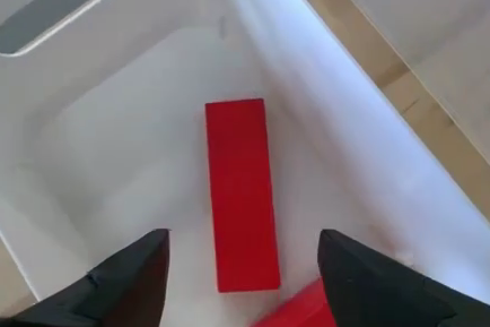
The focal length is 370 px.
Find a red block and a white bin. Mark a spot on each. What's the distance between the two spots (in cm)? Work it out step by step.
Red block: pixel (241, 184), depth ≈ 17.5 cm
White bin: pixel (60, 125), depth ≈ 19.8 cm
Gap across the image ≈ 10.2 cm
Depth gap = 19.8 − 17.5 = 2.3 cm
Straight-line distance = √(gap across the image² + depth gap²) = √(10.2² + 2.3²) = 10.5 cm
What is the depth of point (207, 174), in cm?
19.0
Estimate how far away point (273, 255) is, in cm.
17.1
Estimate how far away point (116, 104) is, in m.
0.197
